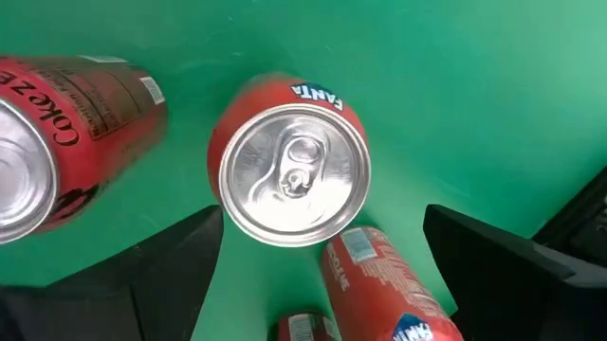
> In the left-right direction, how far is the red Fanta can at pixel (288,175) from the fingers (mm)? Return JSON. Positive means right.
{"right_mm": -15}
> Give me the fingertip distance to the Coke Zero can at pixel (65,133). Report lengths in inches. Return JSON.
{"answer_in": 3.7}
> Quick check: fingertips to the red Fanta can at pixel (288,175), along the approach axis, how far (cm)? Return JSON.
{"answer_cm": 0.7}
